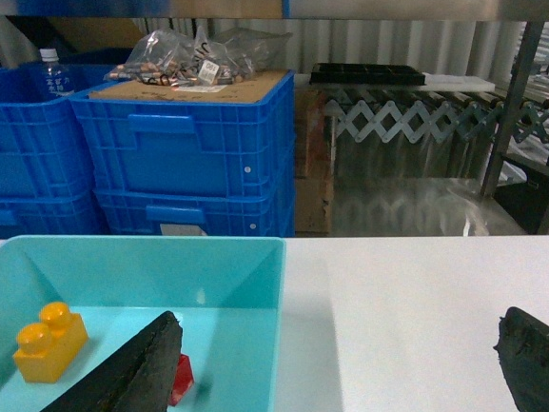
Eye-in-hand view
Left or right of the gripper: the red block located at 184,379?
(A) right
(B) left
B
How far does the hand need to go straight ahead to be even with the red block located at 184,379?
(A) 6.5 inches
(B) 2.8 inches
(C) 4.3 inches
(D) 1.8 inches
A
